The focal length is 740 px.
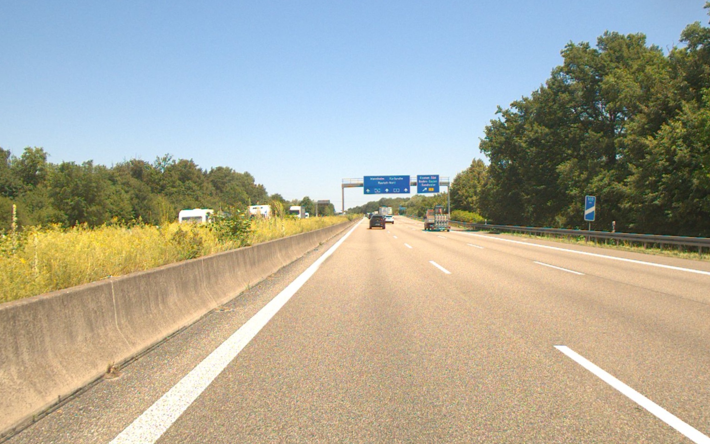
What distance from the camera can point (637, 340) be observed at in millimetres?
9250

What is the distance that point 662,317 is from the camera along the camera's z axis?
1160cm

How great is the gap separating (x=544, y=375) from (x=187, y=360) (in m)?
3.75

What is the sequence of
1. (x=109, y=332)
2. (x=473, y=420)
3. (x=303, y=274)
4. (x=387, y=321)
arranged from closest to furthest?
(x=473, y=420) < (x=109, y=332) < (x=387, y=321) < (x=303, y=274)

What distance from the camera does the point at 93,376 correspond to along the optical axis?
22.1 feet

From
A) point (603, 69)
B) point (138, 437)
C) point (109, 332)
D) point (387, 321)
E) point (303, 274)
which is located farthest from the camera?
point (603, 69)

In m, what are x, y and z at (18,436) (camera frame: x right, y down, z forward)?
(-2.28, 1.38, 5.15)

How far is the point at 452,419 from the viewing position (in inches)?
226

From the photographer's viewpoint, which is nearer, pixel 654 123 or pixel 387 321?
pixel 387 321

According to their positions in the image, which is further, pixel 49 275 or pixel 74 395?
pixel 49 275

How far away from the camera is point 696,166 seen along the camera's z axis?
46.2 meters

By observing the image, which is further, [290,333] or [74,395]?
[290,333]

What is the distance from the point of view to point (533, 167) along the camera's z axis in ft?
229

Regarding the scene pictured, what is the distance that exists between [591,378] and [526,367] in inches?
31.6

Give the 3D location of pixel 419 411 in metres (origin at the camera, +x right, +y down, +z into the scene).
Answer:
(0.52, 1.43, 5.91)

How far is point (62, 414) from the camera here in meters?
5.80

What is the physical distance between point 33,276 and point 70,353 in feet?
2.72

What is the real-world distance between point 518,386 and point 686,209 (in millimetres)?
41571

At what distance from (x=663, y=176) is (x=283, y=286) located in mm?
34799

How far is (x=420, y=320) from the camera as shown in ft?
36.9

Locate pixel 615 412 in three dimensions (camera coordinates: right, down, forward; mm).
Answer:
(2071, 1444, 5842)

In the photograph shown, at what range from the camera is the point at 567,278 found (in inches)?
749

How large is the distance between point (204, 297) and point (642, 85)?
56852 millimetres
